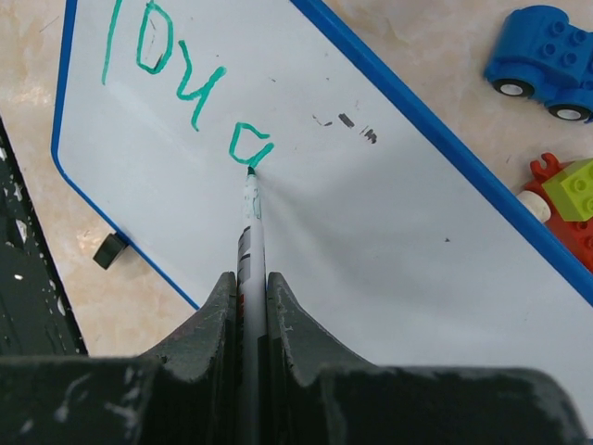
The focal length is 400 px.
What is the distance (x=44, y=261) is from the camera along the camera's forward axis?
29.3 cm

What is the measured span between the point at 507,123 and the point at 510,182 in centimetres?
4.6

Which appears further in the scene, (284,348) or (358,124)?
(358,124)

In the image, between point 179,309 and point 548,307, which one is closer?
point 548,307

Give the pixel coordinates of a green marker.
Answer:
(250, 209)

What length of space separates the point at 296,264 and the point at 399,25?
22.2cm

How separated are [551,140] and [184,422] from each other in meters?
0.37

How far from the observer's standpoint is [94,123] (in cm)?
21.8

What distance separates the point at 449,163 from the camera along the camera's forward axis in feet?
0.44

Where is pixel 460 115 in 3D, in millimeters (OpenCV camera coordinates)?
(127, -83, 321)

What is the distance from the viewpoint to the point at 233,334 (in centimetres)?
8.5

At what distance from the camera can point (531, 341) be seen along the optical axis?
0.521 feet

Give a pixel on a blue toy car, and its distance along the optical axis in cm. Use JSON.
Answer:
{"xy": [555, 60], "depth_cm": 28.9}

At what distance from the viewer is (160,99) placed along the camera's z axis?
0.18 m

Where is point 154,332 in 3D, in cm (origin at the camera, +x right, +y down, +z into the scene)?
(-11.1, 8.5, 30.3)

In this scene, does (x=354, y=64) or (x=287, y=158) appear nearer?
(x=354, y=64)

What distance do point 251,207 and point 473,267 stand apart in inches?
3.43

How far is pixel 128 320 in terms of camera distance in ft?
0.99

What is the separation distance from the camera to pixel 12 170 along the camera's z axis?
11.39 inches
